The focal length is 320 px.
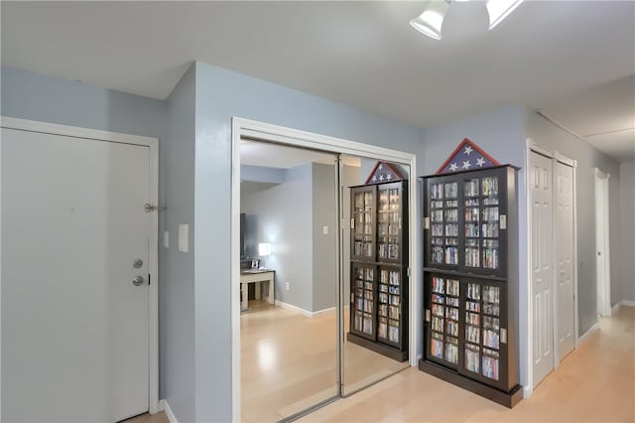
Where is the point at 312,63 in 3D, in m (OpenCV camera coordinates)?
(-0.03, -0.91, 1.97)

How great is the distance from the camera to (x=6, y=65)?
6.28 ft

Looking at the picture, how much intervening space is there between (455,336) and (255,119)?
8.17 ft

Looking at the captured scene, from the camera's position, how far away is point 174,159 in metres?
2.26

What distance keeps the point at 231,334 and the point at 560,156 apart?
3.43 meters

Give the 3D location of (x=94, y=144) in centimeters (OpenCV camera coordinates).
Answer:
(-155, -47, 224)

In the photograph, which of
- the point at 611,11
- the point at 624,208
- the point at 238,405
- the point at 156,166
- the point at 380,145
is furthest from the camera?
the point at 624,208

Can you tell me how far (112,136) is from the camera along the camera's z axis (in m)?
2.29

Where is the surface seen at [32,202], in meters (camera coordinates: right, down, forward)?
(-1.81, -0.06, 2.04)

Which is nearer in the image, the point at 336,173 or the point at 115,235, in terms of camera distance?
the point at 115,235

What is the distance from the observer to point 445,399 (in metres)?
2.55

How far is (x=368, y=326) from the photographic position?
346 centimetres

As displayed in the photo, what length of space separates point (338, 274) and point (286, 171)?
1.06 meters

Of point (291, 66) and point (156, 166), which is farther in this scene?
point (156, 166)

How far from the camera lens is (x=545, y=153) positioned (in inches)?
115

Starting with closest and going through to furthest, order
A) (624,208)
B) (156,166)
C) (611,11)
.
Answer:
1. (611,11)
2. (156,166)
3. (624,208)

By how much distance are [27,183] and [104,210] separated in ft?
1.45

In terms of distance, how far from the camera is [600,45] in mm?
1770

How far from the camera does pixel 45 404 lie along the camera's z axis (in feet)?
6.71

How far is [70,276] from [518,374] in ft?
11.2

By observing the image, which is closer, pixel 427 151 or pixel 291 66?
pixel 291 66

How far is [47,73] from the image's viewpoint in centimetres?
204

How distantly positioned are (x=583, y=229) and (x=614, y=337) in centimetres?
138
